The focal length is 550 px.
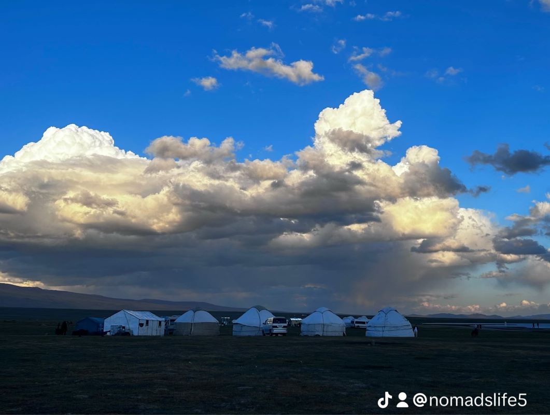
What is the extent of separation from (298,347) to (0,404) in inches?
1196

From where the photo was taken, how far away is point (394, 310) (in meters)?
72.8

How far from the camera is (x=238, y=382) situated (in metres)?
23.4

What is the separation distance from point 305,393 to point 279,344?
31.0 meters

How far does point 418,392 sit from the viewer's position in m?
21.2

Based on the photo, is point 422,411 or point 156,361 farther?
point 156,361

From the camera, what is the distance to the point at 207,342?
54.1 m

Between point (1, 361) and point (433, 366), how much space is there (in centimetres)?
2454

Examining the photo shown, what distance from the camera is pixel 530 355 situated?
40531mm

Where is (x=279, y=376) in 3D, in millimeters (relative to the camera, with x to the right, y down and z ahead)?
(190, 7750, 25297)

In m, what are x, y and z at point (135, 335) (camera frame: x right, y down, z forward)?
(-17.28, 15.84, 68.19)

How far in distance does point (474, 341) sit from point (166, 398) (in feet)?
166

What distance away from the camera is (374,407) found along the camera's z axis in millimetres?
18094

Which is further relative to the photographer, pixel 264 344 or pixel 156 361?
pixel 264 344

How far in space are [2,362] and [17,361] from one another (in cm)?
79

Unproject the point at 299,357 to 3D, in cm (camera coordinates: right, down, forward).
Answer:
(157, 969, 3566)

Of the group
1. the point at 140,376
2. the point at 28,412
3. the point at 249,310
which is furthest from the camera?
the point at 249,310

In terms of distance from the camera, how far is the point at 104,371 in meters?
27.0

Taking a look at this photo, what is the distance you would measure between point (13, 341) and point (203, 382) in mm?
33859

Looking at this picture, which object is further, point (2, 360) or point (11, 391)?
point (2, 360)

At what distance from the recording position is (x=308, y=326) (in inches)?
3000

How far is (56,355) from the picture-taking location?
3544 centimetres

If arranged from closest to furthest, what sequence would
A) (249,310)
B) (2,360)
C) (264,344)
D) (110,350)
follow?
(2,360) < (110,350) < (264,344) < (249,310)
